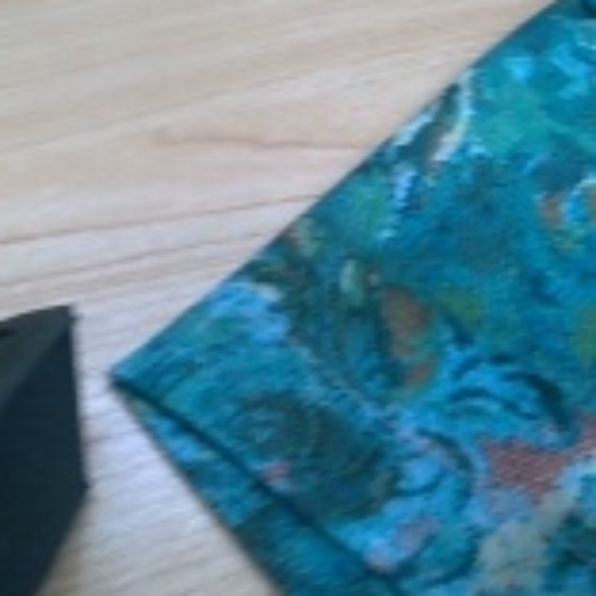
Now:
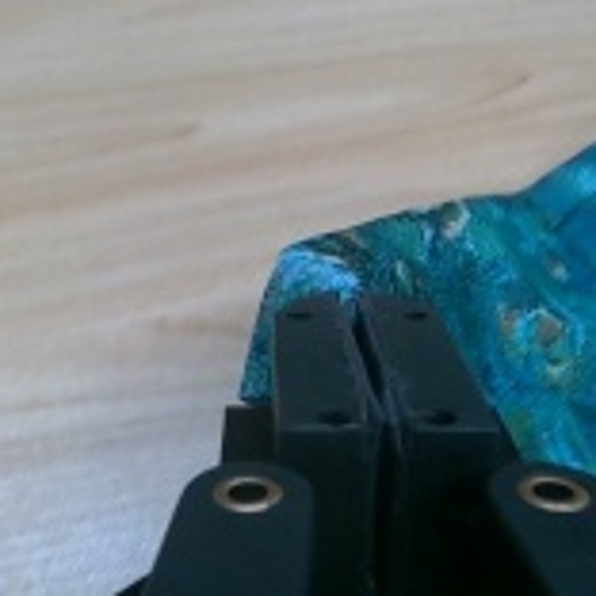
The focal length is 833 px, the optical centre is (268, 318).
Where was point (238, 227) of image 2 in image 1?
[246, 19]
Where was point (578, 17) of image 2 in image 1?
out of view
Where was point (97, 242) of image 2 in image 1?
[70, 40]
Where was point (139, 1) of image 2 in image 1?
out of view
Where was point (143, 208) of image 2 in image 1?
out of view
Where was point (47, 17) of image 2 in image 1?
out of view
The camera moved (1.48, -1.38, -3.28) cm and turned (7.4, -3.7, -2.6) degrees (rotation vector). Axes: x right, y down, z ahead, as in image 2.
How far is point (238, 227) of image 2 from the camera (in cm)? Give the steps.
Same point in image 1: (246, 19)
Lens distortion: small
Corrected for the turn = (246, 19) rotated by (-7.4, 3.7, 2.6) degrees = (310, 136)
Parallax in y = 136 - 227 = -91 px
Pixels from centre = 136 - 318 = -182 px
Depth = (focal length * move down - pixels from centre * move ahead) / parallax = (833 * (-1.38) - (-182) * (-3.28)) / (-91) = (-1149.54 - 596.96) / (-91) = -1746.5 / (-91) = 19.2 cm
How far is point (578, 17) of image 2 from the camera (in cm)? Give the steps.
Same point in image 1: out of view, so can't triangulate
Depth: about 26.0 cm
